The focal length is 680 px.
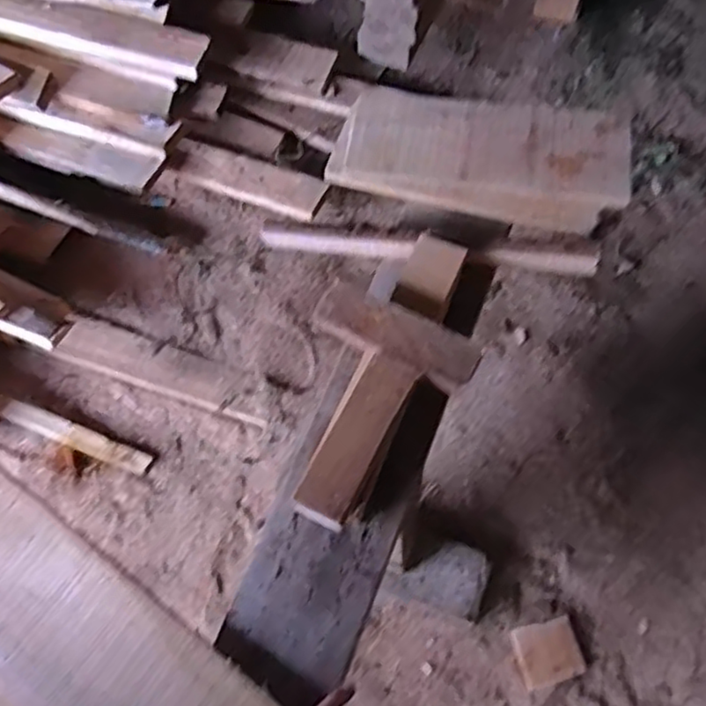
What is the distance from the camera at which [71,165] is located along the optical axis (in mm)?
1496

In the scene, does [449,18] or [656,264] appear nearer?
[656,264]

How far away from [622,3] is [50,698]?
1.905m

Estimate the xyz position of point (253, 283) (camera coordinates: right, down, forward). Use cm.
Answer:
(-22.1, -15.3, 150.8)

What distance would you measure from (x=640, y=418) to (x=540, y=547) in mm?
314

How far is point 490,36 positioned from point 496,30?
0.083ft

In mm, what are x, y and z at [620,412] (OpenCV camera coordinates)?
(512, 114, 1306)

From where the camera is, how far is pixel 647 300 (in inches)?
56.66

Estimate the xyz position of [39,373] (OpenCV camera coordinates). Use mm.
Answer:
(-668, 44, 1450)

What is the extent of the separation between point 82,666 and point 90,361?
0.997 meters

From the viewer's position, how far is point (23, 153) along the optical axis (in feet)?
4.922

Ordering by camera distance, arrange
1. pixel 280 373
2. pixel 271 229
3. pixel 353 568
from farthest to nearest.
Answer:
pixel 280 373 > pixel 271 229 > pixel 353 568

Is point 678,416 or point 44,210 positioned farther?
point 44,210

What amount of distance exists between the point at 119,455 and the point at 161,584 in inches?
10.48

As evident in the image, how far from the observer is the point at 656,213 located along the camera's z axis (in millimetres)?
1535

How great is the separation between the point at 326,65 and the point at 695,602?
53.25 inches

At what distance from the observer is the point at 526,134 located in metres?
0.676

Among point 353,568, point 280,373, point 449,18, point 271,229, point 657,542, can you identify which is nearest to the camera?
point 353,568

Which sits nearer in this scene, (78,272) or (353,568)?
(353,568)

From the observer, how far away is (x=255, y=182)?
1.491 m

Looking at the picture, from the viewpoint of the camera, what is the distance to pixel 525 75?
1705 mm

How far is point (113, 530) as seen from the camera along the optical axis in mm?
1292

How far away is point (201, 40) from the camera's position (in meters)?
1.485
